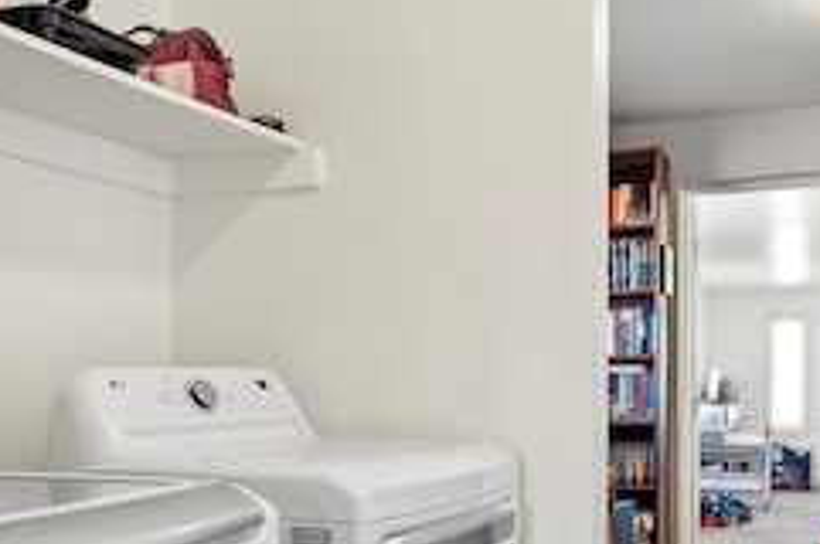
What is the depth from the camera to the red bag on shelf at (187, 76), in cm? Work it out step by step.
Opposite edges: (139, 69), (237, 109)
Physical size across the view ≈ 21.6 cm
Apparent size = √((237 − 139)² + (109 − 69)²) = 106 px
Focal length ≈ 1040 px
Distance from the camera = focal length × physical size / apparent size = 1040 × 21.6 / 106 = 211.9 cm
